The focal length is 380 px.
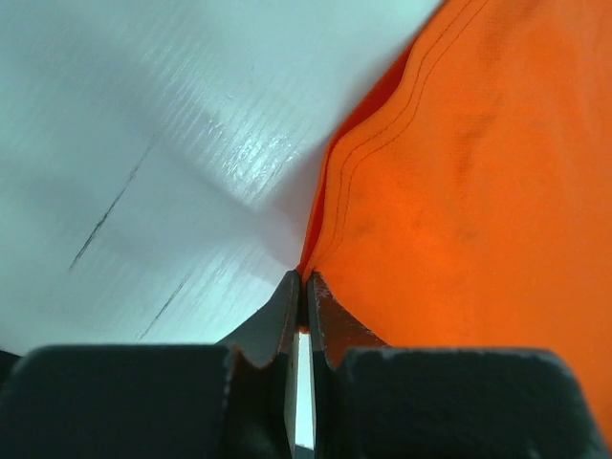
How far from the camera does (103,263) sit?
0.149m

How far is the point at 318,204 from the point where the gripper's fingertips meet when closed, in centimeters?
3.2

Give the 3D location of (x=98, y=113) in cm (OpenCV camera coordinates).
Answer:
(-7.4, -4.3, 13.1)

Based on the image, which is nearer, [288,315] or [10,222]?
[288,315]

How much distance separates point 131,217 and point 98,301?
1.52 inches

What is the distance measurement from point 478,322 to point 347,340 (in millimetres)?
144

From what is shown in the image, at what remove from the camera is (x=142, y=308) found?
0.161 metres

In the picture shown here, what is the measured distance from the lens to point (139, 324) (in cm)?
16.2

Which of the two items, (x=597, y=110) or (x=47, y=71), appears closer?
(x=47, y=71)

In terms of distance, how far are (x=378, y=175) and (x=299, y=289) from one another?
0.065 metres

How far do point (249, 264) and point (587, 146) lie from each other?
0.576 ft

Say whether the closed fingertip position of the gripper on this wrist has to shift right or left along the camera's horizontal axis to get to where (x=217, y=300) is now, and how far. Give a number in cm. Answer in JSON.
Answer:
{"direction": "left", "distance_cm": 4.0}

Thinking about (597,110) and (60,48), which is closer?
(60,48)

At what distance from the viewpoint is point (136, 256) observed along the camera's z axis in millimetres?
152

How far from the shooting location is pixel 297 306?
4.08 inches

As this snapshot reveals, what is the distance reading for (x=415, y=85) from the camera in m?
0.156

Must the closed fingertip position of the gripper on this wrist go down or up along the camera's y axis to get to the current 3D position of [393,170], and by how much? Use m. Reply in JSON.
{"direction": "up", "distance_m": 0.045}

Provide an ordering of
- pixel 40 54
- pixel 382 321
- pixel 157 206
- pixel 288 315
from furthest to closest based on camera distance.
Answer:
pixel 382 321
pixel 157 206
pixel 40 54
pixel 288 315

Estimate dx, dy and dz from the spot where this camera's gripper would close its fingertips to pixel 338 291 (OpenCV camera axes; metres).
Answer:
(0.015, 0.007, 0.014)

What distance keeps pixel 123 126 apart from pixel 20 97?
0.031 meters

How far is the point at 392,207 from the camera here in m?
0.164

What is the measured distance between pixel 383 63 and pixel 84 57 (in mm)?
114

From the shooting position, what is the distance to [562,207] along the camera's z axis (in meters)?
0.191

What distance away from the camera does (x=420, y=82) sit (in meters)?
0.156

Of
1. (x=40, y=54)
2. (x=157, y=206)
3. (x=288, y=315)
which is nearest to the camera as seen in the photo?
(x=288, y=315)

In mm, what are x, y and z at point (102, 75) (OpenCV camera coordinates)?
(-71, -55, 128)

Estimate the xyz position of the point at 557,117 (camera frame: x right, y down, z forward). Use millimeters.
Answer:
(117, -56, 174)
